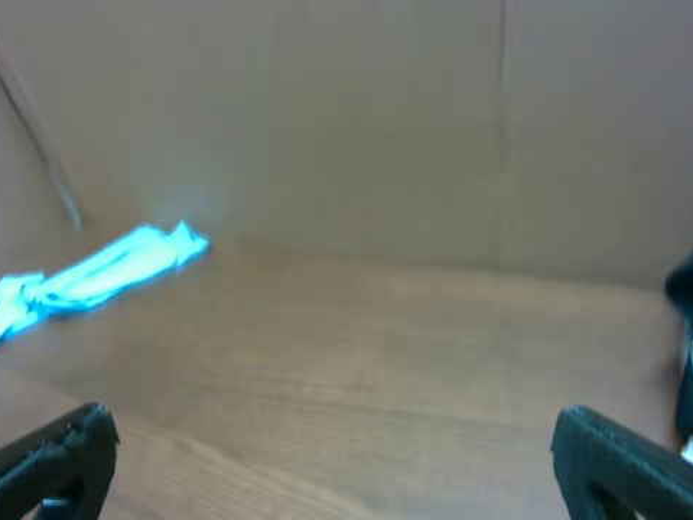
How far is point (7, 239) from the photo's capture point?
36.44 inches

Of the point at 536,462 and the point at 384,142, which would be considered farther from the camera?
the point at 384,142

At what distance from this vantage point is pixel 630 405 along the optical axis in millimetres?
436

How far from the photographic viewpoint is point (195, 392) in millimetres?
515

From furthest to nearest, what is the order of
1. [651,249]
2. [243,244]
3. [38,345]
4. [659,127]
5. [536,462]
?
1. [243,244]
2. [38,345]
3. [651,249]
4. [659,127]
5. [536,462]

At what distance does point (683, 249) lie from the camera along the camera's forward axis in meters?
0.549

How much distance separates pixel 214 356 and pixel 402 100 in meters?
0.386

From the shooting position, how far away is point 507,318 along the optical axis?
0.564m

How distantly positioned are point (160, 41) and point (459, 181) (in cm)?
45.4

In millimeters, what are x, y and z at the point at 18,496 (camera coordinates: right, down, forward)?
(-47, 34, 66)

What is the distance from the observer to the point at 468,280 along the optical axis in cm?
64.2

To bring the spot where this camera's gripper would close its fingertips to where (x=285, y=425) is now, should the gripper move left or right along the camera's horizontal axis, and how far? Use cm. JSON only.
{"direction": "left", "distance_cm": 5.8}

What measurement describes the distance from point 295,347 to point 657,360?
1.266 feet

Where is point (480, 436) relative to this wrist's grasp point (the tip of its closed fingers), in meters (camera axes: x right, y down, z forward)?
(0.123, 0.125, 0.330)

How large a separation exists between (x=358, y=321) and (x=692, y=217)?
39.5 cm

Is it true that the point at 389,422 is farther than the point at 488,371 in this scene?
No

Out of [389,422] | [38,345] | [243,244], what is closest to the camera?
[389,422]

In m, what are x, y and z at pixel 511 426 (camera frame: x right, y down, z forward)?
(0.150, 0.152, 0.430)

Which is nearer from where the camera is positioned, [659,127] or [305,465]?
[305,465]

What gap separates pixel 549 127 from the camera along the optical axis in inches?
20.88

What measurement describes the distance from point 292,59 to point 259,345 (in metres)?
0.361

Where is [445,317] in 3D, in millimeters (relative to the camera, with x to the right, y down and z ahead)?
(121, 70, 580)

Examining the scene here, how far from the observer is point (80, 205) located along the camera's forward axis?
971 mm

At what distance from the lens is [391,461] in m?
0.414

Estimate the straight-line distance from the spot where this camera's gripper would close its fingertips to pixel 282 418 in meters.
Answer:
0.400

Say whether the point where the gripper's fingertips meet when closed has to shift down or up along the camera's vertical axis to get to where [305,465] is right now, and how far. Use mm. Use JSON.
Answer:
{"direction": "down", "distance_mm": 150}

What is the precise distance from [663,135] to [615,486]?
0.532 m
